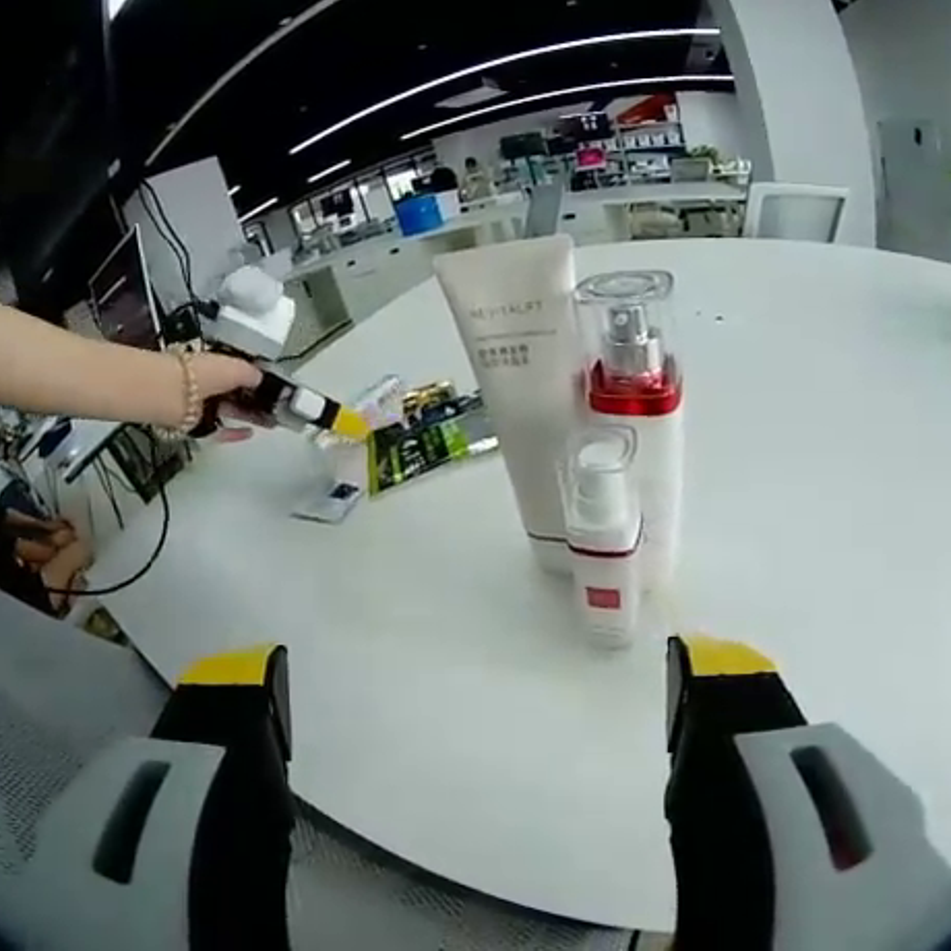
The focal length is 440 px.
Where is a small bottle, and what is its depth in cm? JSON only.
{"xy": [602, 517], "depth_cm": 15.1}
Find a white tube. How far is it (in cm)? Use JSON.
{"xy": [507, 290], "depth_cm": 16.6}
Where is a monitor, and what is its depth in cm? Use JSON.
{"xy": [125, 311], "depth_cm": 53.9}
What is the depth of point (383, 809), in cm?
15.6
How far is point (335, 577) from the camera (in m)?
0.301
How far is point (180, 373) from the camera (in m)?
0.265
